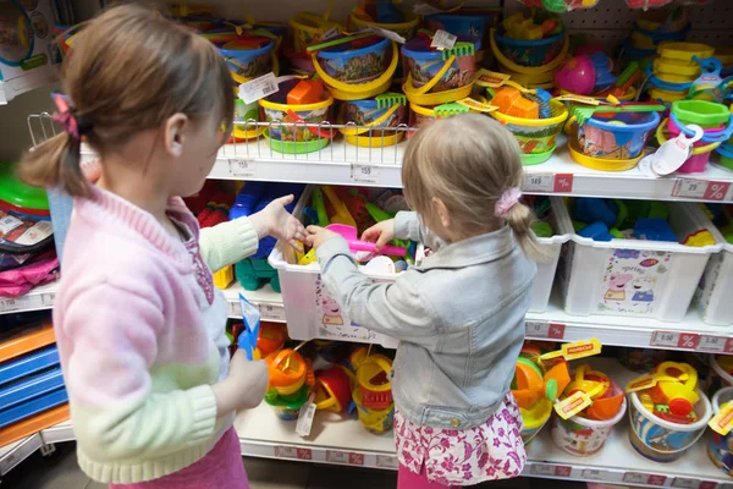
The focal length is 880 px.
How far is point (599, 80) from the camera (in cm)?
190.5
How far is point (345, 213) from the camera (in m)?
2.113
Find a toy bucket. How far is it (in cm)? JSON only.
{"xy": [665, 432], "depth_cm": 205.9}
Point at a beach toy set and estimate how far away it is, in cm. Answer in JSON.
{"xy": [667, 411], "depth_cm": 208.0}
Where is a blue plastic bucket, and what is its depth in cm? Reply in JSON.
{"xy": [617, 135], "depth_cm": 177.3}
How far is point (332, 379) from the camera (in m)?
2.208
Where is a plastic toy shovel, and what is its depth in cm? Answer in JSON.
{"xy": [363, 243], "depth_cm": 192.6}
